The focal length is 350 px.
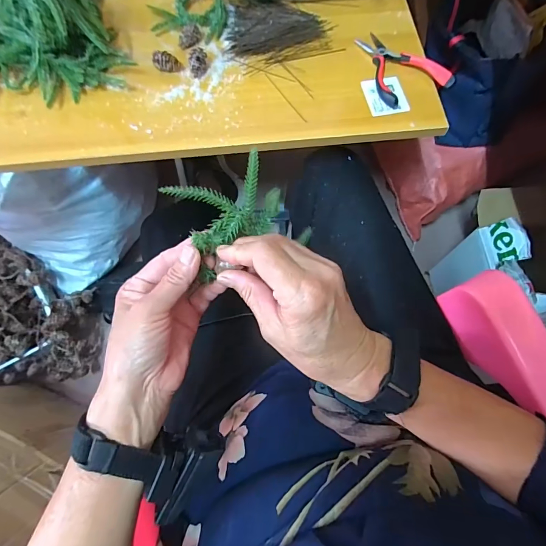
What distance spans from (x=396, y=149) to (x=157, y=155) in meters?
0.611

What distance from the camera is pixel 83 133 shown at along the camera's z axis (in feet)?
1.441

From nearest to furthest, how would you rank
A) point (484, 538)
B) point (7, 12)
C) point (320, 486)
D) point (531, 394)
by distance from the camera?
point (484, 538), point (320, 486), point (531, 394), point (7, 12)

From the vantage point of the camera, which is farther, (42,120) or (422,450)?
(42,120)

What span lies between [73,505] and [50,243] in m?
0.631

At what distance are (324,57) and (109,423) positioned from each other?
493mm

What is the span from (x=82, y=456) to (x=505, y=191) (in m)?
0.774

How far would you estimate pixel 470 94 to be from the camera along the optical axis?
2.098ft

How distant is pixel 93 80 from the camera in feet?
1.455

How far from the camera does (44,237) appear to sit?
0.712 m

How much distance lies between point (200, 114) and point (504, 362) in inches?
17.64

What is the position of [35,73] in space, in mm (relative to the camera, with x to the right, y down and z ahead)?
(-298, -250, 440)

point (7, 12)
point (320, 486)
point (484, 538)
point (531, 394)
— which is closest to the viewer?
point (484, 538)

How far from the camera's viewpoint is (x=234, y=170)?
3.084 ft

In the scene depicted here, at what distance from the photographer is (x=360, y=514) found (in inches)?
8.75

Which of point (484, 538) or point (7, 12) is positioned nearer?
point (484, 538)

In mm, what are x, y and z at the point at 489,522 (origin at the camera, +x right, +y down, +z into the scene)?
(133, 153, 215)

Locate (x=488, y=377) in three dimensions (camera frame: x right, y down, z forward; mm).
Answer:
(243, 118, 394)

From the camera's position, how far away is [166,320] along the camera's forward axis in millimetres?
256

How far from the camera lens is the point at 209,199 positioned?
265mm

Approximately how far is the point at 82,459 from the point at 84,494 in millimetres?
22

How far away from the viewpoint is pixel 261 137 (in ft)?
1.425

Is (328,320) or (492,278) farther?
(492,278)
